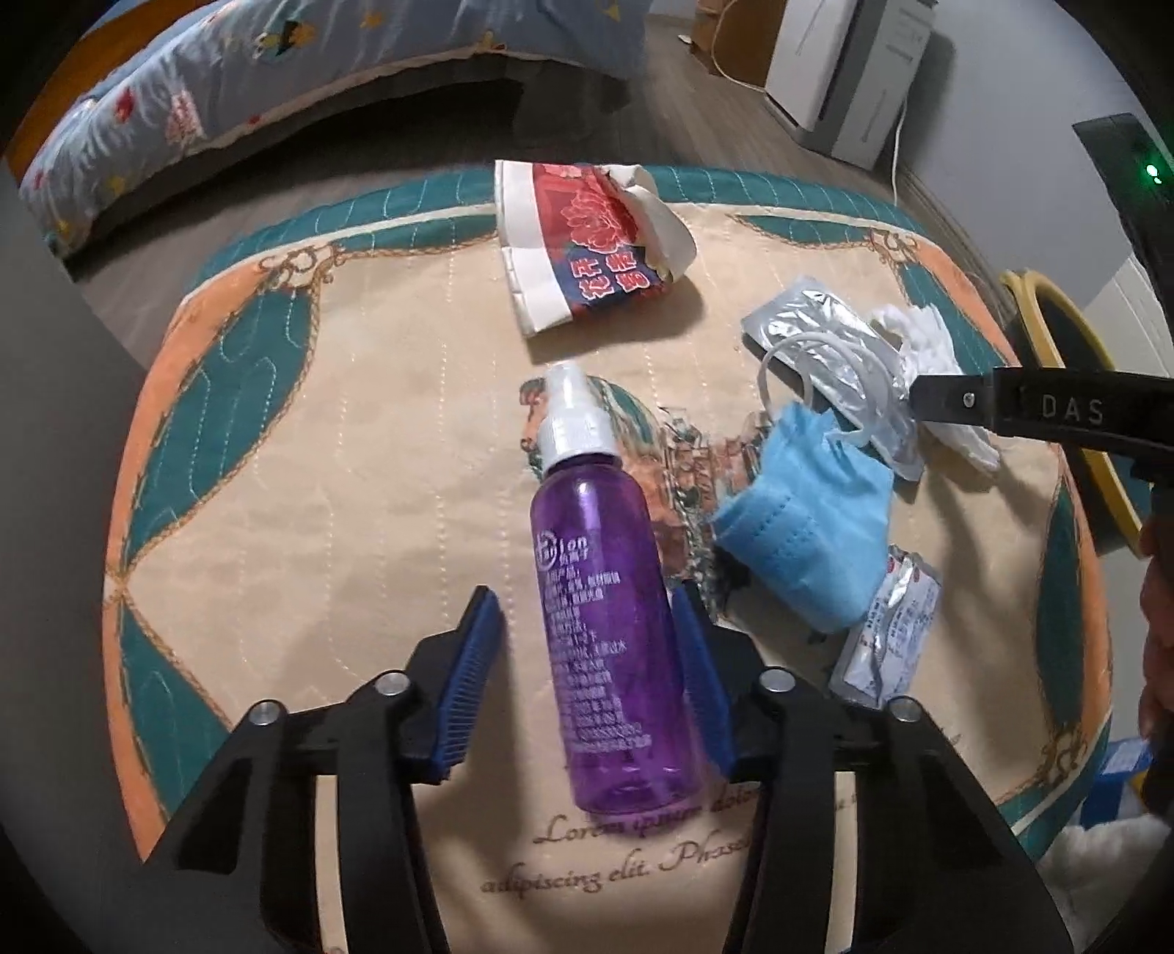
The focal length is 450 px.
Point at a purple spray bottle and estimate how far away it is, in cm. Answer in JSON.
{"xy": [605, 607], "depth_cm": 10.0}
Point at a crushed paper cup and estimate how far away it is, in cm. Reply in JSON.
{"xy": [588, 236], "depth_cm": 16.3}
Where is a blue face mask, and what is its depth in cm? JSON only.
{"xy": [808, 528], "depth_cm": 9.8}
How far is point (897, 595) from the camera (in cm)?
11.8
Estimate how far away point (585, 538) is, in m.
0.105
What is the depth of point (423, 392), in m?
0.152
